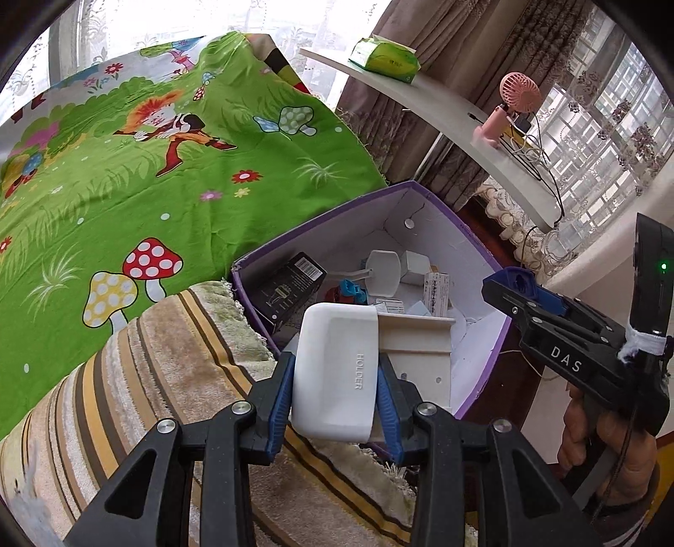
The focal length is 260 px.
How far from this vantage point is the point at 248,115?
0.293 metres

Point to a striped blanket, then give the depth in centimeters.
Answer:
[169, 379], 10.5 centimeters

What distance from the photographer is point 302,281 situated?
25.9cm

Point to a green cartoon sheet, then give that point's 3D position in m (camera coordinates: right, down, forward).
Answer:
(127, 168), at (-0.273, -0.163, 0.236)

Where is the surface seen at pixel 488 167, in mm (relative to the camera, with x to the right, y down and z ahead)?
(248, -197, 325)

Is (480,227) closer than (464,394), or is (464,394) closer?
(464,394)

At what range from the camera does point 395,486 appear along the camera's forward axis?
0.372 ft

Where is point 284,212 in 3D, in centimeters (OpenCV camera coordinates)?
(-5.0, -8.2, 25.9)

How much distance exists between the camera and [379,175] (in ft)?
1.146

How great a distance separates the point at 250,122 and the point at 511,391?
1.373m

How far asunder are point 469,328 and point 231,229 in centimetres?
38.5

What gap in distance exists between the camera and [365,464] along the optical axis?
118mm

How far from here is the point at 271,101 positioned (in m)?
0.315

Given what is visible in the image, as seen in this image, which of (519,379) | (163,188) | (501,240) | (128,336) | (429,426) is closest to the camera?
(429,426)

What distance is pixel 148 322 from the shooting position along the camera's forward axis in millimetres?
132

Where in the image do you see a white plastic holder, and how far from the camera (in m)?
(337, 337), 0.110 m

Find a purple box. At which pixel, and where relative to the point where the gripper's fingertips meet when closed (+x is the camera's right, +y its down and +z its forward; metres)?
(421, 202), offset (0.139, -0.172, 0.238)

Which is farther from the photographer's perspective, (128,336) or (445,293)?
(445,293)

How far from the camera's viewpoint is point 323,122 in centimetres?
32.6

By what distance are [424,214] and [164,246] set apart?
0.358 m

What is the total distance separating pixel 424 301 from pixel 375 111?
862 millimetres
